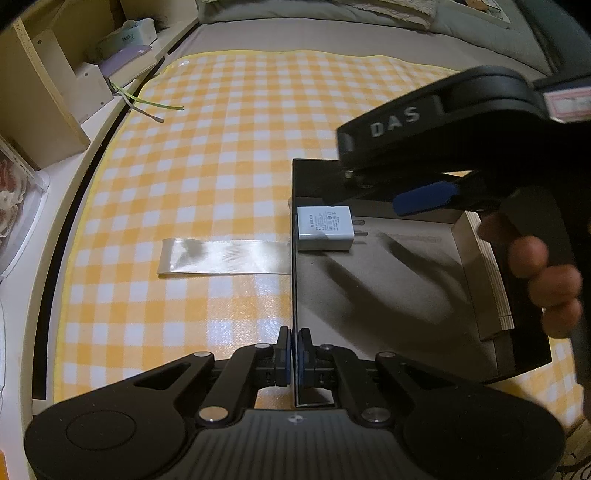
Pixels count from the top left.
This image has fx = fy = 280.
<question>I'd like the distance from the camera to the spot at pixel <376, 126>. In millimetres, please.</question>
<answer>about 92 mm</answer>
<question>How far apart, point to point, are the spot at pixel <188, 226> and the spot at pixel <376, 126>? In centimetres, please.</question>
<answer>about 21.0 cm</answer>
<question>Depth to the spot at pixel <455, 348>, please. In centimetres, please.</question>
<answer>about 20.9 cm</answer>
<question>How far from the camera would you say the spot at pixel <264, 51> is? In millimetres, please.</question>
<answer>about 447 mm</answer>
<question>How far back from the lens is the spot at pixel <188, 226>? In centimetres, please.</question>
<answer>about 25.2 cm</answer>
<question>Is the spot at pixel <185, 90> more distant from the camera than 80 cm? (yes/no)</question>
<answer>no</answer>
